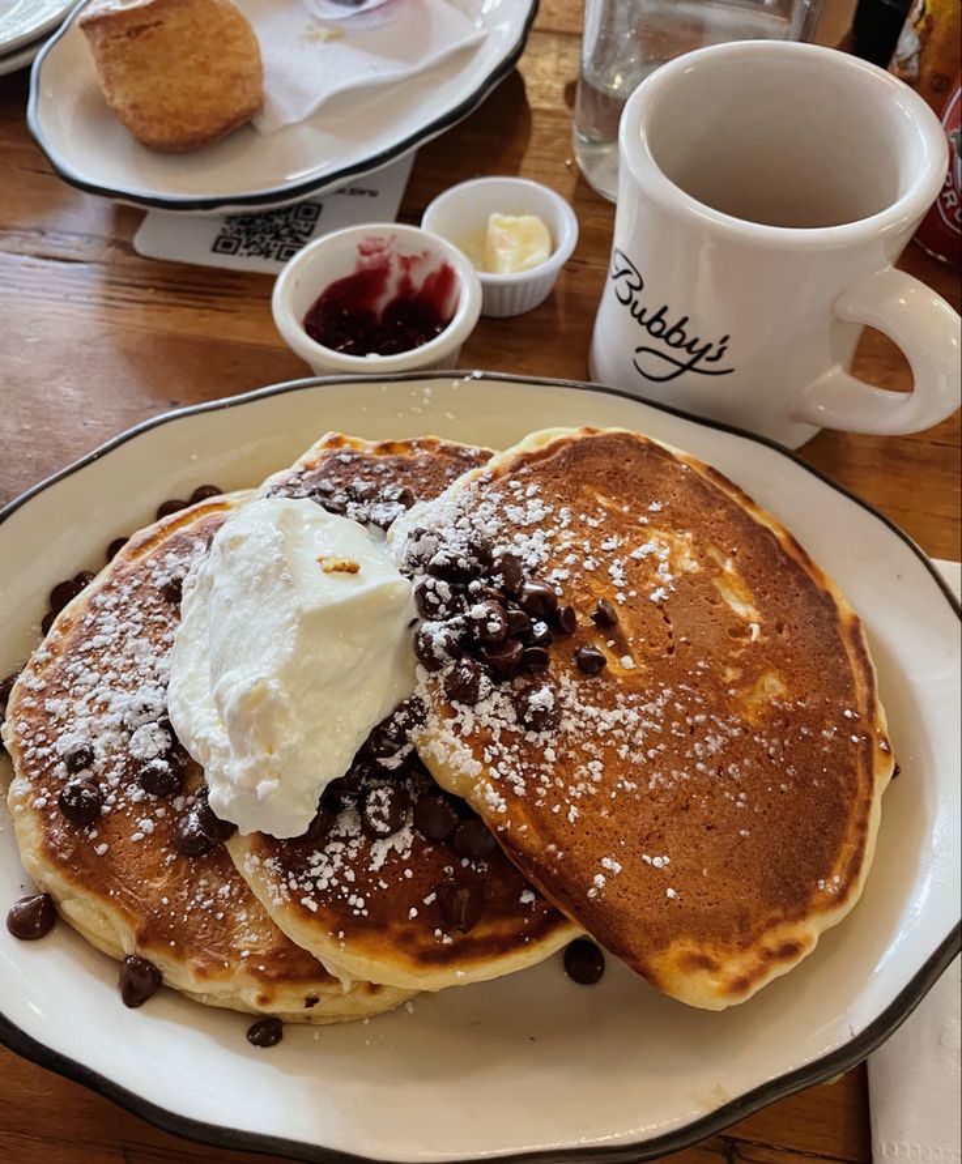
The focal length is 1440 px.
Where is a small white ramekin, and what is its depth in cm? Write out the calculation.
Location: (344, 264)
Opposite edges: (273, 295), (480, 301)
Span in the image = sqrt((480 - 273)**2 + (301 - 295)**2) = 207 px
True span ~ 6.2 cm
Distance = focal length * true span / span in the image = 1440 * 6.2 / 207 = 43.1 cm
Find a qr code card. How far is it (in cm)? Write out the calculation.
Location: (272, 225)
Opposite edges: (139, 254), (403, 194)
Span in the image = sqrt((403 - 139)**2 + (254 - 194)**2) = 271 px
True span ~ 9.1 cm
Distance = focal length * true span / span in the image = 1440 * 9.1 / 271 = 48.4 cm
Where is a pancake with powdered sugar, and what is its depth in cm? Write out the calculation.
Location: (650, 704)
Opposite edges: (501, 453), (799, 959)
Span in the image = sqrt((799 - 501)**2 + (959 - 453)**2) = 587 px
True span ~ 14.0 cm
Distance = focal length * true span / span in the image = 1440 * 14.0 / 587 = 34.3 cm
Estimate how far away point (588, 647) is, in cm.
34.5
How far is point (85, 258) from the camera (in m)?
0.480
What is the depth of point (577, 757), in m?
0.335
